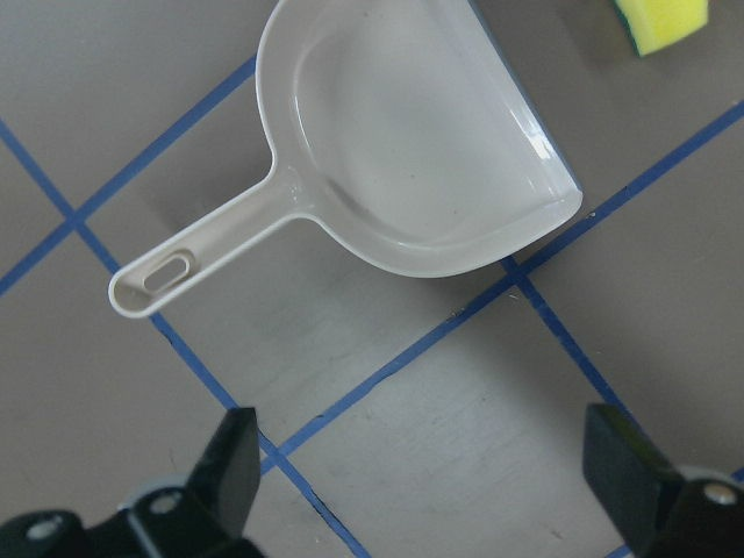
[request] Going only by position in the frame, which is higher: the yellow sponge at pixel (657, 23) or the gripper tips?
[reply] the yellow sponge at pixel (657, 23)
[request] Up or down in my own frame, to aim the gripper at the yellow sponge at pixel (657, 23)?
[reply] up
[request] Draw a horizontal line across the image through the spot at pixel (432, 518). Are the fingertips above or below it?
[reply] above
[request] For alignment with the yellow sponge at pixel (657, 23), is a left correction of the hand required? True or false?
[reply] false
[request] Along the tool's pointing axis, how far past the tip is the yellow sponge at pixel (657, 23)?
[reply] 9.1 inches
